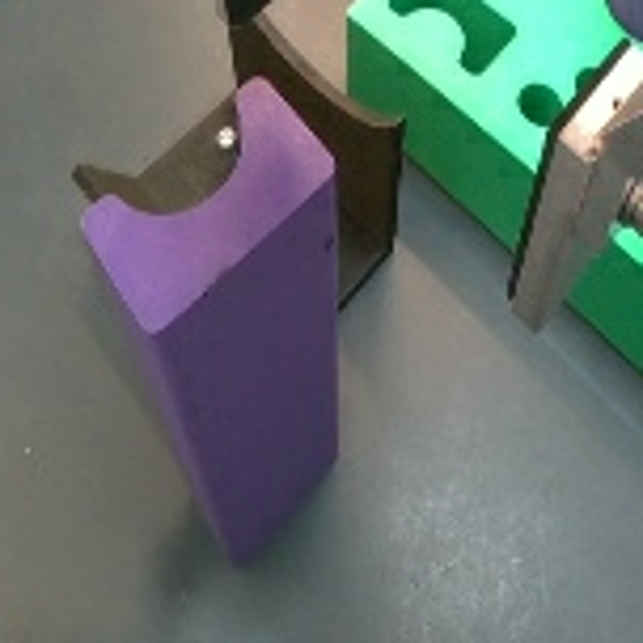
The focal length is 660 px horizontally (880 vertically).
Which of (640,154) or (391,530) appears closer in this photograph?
(640,154)

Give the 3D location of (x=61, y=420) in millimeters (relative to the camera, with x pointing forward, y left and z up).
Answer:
(311, 119, -34)

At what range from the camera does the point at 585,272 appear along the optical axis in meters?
0.304

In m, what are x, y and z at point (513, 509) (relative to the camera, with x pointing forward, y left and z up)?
(0.288, -0.084, -0.061)

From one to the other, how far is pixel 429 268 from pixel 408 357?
0.133ft

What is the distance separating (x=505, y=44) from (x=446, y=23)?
0.119 ft

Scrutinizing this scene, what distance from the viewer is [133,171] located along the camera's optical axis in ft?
1.199

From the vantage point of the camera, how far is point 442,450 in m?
0.299

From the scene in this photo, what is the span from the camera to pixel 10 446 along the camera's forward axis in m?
0.307

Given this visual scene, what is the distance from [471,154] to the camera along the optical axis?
0.322 metres

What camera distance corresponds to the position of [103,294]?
33.5 centimetres

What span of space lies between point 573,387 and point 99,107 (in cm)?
28.5

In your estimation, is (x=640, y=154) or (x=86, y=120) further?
(x=86, y=120)

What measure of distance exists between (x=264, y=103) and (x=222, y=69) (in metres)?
0.228

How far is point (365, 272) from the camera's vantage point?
32.9cm

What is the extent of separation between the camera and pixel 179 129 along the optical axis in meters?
0.375

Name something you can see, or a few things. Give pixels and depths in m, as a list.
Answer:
- dark fixture (365, 200): 0.325 m

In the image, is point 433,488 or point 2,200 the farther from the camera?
point 2,200
